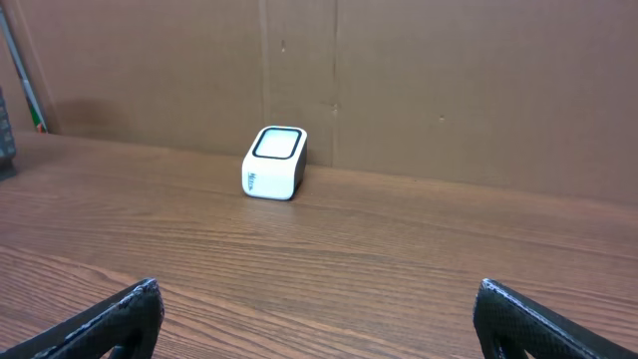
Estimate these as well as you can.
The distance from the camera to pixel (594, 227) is 18.2 in.
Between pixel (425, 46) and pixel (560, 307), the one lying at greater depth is pixel (425, 46).
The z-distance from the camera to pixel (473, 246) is 16.6 in.
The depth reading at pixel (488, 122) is 21.4 in.
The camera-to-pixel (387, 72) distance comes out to 22.1 in.
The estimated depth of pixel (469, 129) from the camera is 22.0 in.
